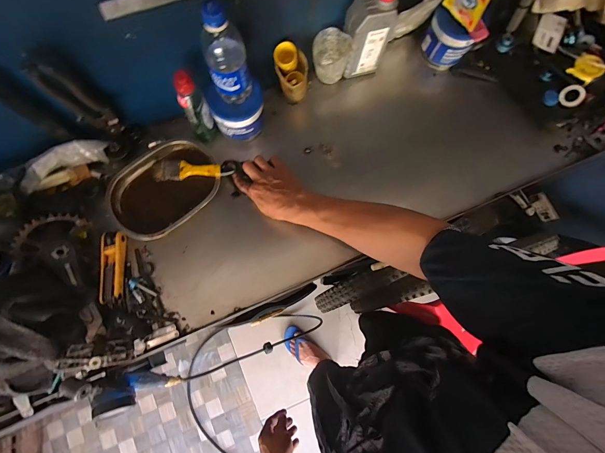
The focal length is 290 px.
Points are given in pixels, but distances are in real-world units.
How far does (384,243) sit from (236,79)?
13.64 inches

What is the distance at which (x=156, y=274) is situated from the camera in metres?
0.564

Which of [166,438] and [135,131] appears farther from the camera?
[166,438]

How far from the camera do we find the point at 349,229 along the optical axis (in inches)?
16.48

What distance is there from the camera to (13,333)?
17.28 inches

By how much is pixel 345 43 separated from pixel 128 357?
26.92 inches

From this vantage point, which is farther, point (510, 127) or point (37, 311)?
point (510, 127)

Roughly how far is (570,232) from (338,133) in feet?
3.439

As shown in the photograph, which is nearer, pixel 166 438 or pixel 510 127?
pixel 510 127

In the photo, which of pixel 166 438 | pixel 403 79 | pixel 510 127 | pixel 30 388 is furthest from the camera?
pixel 166 438

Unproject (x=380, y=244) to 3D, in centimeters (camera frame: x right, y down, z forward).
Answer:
(10.3, 2.4, 39.0)

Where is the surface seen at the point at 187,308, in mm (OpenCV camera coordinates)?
(-219, 156, 554)

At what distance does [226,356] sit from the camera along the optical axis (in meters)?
1.313

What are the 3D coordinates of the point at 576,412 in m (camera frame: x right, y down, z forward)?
(0.152, 0.103, 0.162)

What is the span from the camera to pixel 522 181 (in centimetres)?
60.6

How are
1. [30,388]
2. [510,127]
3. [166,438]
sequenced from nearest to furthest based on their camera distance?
[30,388]
[510,127]
[166,438]

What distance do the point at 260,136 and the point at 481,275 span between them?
1.703 feet

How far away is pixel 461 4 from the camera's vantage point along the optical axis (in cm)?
56.2

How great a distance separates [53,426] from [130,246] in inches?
49.82

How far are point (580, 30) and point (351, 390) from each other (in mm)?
850

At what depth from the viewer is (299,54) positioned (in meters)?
0.553

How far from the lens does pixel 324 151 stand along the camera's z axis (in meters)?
0.620

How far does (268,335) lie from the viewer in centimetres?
131.4
